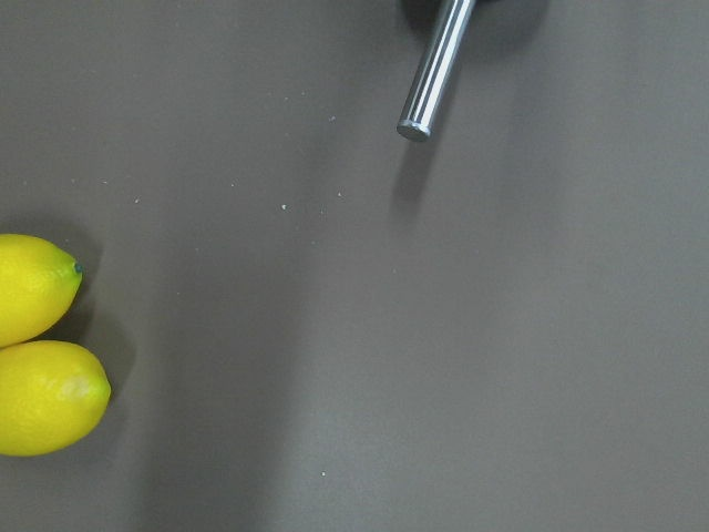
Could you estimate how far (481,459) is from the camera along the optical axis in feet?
1.084

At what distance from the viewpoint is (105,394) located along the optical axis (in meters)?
0.305

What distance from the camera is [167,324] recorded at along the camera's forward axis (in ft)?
1.109

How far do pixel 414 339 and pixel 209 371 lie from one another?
0.447 ft

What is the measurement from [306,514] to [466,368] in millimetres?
142

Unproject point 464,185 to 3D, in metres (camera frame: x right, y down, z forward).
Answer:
(0.070, -0.051, 0.330)

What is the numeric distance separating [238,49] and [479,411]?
283 millimetres

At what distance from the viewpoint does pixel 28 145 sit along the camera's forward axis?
0.342 m

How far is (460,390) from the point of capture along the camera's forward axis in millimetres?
331

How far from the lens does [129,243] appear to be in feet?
1.112

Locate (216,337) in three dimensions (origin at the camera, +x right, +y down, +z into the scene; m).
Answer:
(-0.092, 0.048, 0.337)

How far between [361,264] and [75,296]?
0.191 m

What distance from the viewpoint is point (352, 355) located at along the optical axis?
333 mm

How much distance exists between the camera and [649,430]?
32.6 centimetres

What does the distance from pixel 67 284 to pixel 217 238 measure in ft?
0.303

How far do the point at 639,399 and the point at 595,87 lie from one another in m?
0.201

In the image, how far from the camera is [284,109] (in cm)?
33.5

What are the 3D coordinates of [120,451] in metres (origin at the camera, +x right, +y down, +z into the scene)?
(-0.156, 0.124, 0.340)
